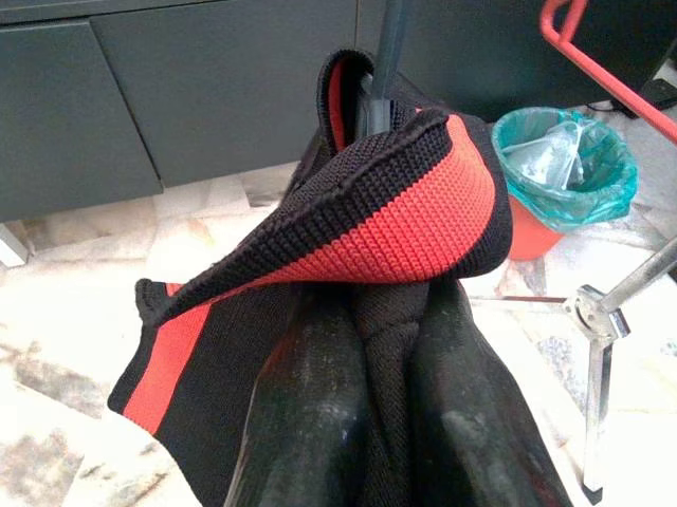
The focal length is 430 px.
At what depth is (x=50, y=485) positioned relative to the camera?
0.643 meters

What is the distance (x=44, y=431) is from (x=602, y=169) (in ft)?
3.471

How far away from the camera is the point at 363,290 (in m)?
0.069

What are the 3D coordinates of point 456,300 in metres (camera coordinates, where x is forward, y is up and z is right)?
(0.073, -0.008, 0.020)

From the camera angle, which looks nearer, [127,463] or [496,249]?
[496,249]

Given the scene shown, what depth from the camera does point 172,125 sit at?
62.3cm

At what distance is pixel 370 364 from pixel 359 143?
0.034 metres

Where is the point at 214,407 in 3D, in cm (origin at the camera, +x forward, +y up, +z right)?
(10.5, -3.9, -3.2)

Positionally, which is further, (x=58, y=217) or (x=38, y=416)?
(x=58, y=217)

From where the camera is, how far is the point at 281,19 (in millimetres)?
546

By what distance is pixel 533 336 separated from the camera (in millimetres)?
781

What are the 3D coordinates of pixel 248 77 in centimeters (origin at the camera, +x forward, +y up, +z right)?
(59.4, 24.4, -13.1)

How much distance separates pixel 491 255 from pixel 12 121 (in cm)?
68.3

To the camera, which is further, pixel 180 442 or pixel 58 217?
pixel 58 217

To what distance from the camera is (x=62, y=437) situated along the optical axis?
0.679 metres

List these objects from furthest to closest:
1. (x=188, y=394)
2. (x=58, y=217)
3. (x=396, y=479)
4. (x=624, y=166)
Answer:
(x=58, y=217) > (x=624, y=166) > (x=188, y=394) > (x=396, y=479)

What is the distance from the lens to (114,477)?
650 mm

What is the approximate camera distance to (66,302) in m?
0.809

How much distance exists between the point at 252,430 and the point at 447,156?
0.049 metres

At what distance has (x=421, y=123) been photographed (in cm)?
6.5

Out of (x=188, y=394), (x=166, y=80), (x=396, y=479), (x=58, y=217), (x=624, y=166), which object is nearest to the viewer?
(x=396, y=479)

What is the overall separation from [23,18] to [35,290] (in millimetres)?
542

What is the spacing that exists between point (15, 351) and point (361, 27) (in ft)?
2.621
